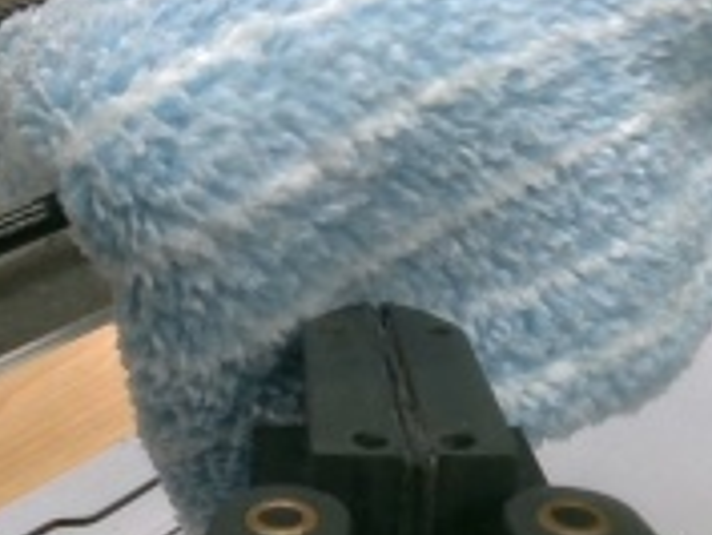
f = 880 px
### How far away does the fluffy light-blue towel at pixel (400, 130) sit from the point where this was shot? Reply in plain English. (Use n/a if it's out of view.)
In this image, the depth of the fluffy light-blue towel at pixel (400, 130) is roughly 4.7 in.

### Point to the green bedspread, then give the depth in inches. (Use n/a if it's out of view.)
n/a

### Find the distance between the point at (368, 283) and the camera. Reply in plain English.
The range from the camera to the point at (368, 283) is 4.3 in.

